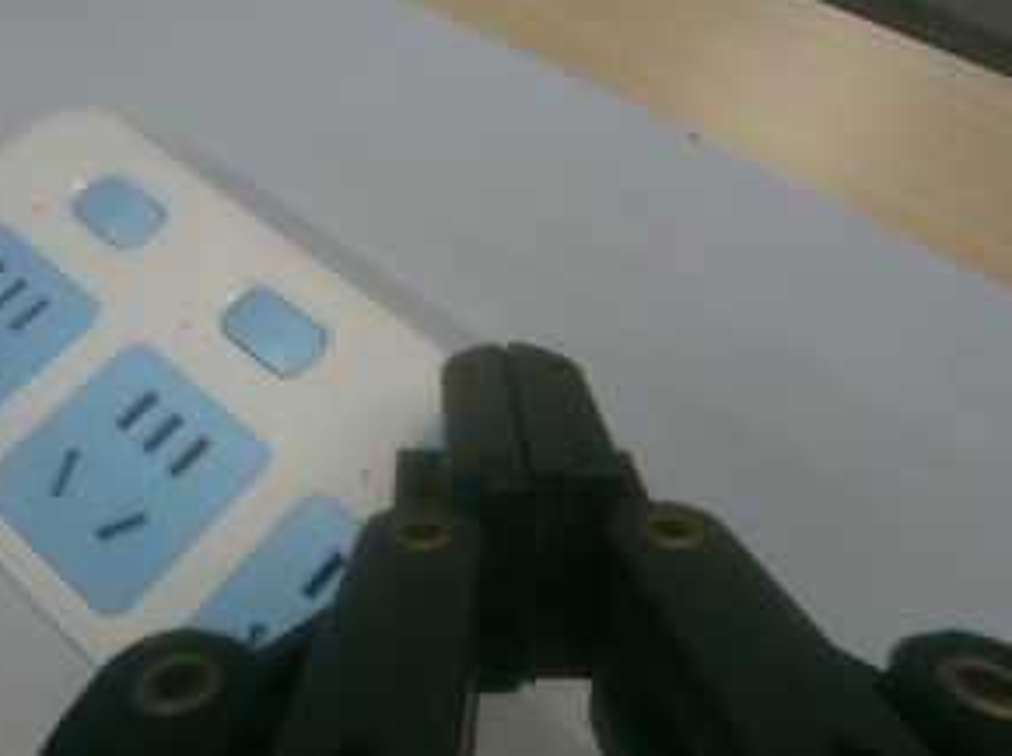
**Question:** In pixel coordinates where y counts downward from the top row, which of the power strip located at (x=145, y=393) or the blue switch located at (x=113, y=208) has the smaller y value?
**Answer:** the blue switch

**Question:** If paint floods the photo upward from the bottom, does the blue switch located at (x=113, y=208) stay clear of it longer than the power strip located at (x=145, y=393)?
**Answer:** yes

